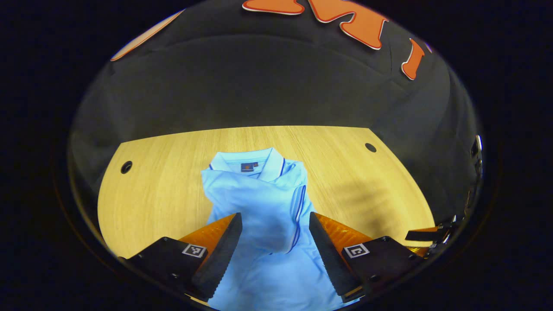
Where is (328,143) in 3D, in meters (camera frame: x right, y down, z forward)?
(0.173, -0.060, 0.436)

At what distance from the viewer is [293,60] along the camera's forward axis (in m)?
0.25

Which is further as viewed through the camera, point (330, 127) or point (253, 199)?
point (330, 127)

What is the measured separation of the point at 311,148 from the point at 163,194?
1.389 feet

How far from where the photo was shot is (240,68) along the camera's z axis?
256 mm

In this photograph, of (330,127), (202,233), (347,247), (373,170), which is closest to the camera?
(347,247)

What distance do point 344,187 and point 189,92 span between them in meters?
0.48

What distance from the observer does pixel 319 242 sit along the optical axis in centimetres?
9.9

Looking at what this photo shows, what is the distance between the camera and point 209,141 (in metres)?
0.37

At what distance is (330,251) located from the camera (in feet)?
0.24

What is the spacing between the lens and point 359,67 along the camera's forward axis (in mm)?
253

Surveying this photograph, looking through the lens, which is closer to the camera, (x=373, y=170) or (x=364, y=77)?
(x=364, y=77)

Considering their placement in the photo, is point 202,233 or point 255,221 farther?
point 255,221

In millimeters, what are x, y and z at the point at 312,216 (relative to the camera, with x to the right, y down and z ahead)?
(40, 74, 140)

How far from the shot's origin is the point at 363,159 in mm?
401

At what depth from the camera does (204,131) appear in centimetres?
39.7

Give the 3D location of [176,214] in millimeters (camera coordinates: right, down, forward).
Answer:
(-205, 129, 205)

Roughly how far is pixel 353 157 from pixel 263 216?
1.140 ft

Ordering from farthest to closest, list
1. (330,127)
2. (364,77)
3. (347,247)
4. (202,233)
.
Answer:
(330,127)
(364,77)
(202,233)
(347,247)

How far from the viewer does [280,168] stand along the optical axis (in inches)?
12.54

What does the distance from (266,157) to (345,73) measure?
35.2cm

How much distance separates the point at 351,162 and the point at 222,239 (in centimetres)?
40.8

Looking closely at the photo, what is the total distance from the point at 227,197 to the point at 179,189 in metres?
0.12
